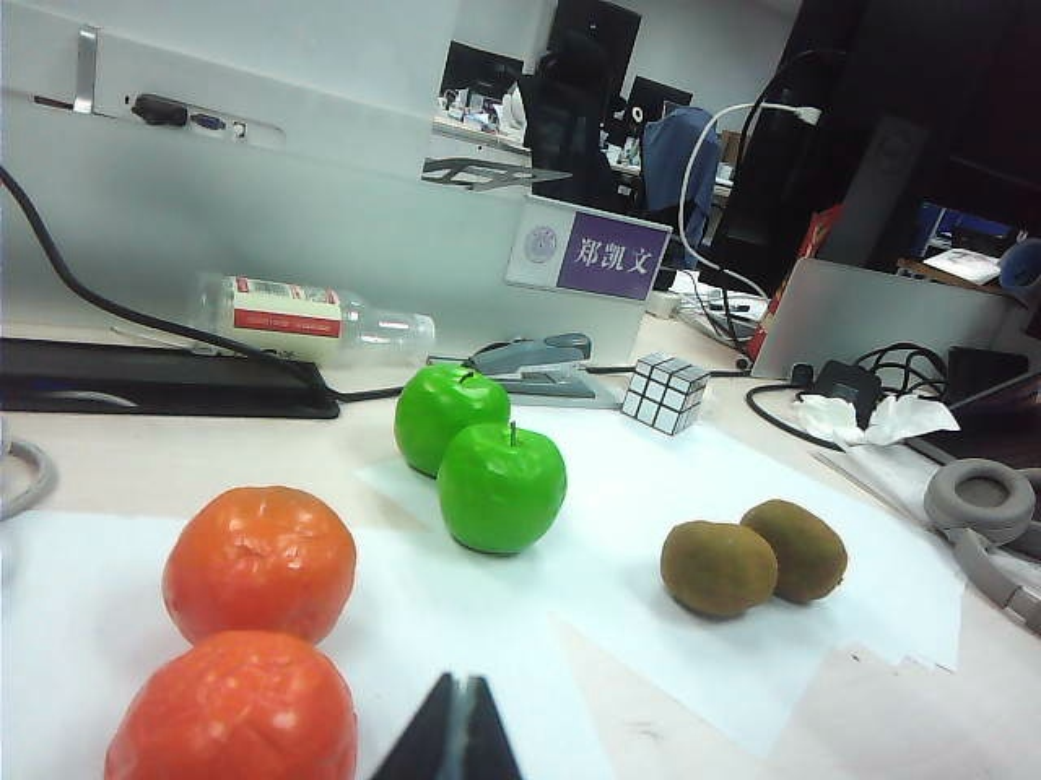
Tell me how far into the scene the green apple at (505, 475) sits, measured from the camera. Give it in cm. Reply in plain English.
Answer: The green apple at (505, 475) is at a depth of 42.2 centimeters.
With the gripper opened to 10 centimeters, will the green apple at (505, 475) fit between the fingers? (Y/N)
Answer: Y
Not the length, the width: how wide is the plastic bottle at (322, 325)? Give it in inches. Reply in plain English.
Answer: To grasp the plastic bottle at (322, 325), the gripper must open about 2.4 inches.
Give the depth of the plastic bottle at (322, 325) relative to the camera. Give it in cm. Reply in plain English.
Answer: In camera coordinates, the plastic bottle at (322, 325) has a depth of 61.1 centimeters.
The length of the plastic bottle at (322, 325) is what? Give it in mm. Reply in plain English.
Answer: Measured along its longest side, the plastic bottle at (322, 325) is about 202 millimeters.
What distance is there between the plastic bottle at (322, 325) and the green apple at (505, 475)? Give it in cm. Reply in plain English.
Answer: The vector from the plastic bottle at (322, 325) to the green apple at (505, 475) has a length of 26.7 centimeters.
